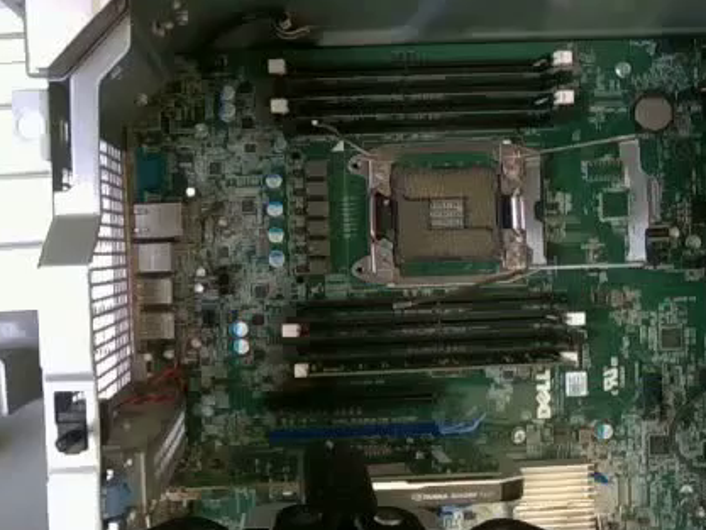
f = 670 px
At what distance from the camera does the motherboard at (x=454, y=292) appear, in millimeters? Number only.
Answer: 365
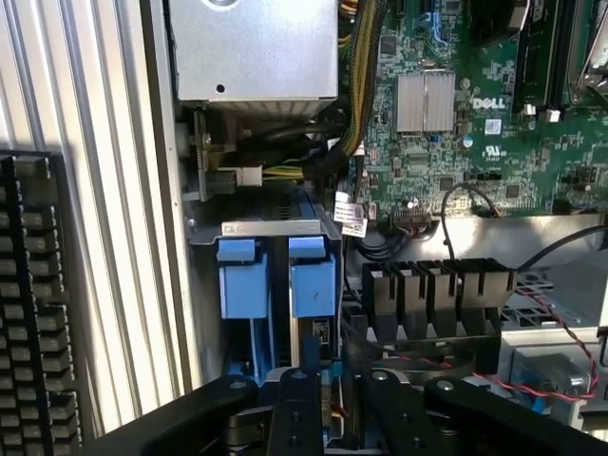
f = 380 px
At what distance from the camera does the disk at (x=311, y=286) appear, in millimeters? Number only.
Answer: 178
